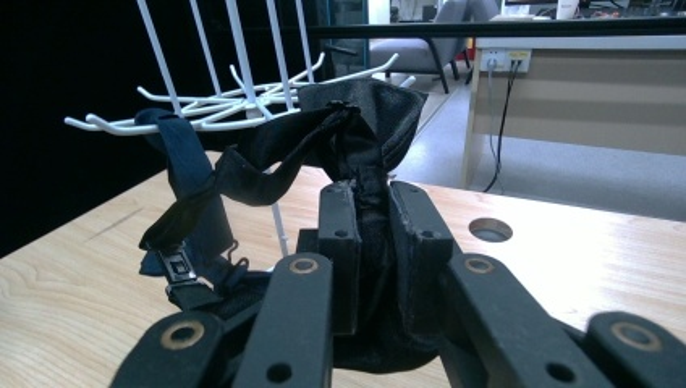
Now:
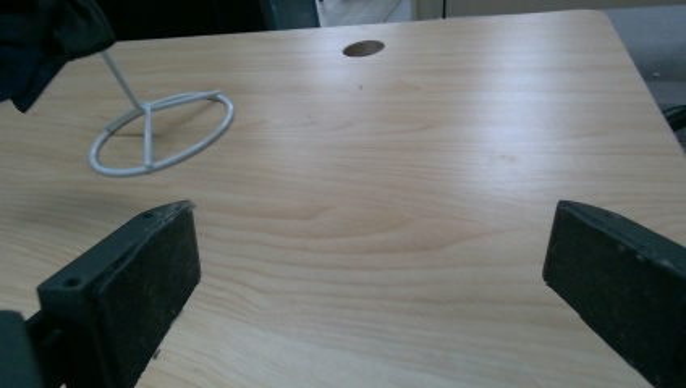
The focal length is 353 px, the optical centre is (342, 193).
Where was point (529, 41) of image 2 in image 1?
[677, 263]
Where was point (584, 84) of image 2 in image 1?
out of view
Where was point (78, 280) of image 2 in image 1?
on the gripper
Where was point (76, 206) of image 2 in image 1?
out of view
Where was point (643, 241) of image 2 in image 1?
on the gripper
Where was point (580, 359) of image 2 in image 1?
out of view
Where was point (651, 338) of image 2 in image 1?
on the gripper
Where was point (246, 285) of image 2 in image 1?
out of view
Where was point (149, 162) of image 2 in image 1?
hidden
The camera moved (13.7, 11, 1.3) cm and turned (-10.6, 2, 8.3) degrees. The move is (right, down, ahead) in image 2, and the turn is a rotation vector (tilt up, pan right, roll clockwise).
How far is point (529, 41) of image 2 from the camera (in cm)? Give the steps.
Same point in image 1: (677, 263)
Lens distortion: small
Corrected for the turn = (677, 263) rotated by (10.6, -2, -8.3) degrees = (654, 150)
Disparity in x = 654 - 529 = 125 px
Pixels from centre = 654 - 342 = 312 px
Depth = (focal length · move right - pixels from centre · move ahead) / disparity = (353 · 13.7 - 312 · 1.3) / 125 = (4836.1 - 405.6) / 125 = 4430.5 / 125 = 35.4 cm
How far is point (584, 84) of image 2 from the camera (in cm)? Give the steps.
Same point in image 1: out of view, so can't triangulate
Estimated depth ≈ 28.0 cm
